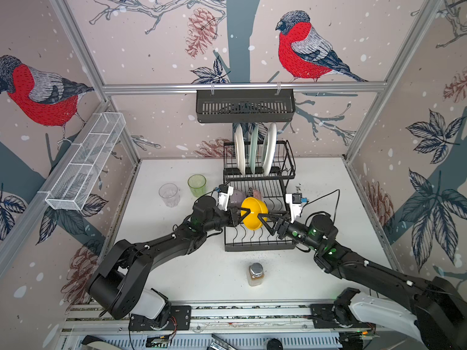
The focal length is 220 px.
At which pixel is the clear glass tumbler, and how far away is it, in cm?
(169, 192), 104.9 cm
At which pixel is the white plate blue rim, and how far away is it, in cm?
(269, 151), 77.0 cm
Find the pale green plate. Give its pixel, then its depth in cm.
(254, 142), 77.7 cm
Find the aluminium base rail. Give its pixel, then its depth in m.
(271, 316), 0.761 m
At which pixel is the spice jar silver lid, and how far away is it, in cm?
(256, 276), 73.4 cm
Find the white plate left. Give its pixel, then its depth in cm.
(238, 137), 78.7 cm
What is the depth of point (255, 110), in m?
1.077
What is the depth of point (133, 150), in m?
1.214
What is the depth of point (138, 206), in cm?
104.4
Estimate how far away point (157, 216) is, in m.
1.002
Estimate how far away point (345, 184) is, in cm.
111.8
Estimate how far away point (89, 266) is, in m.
0.877
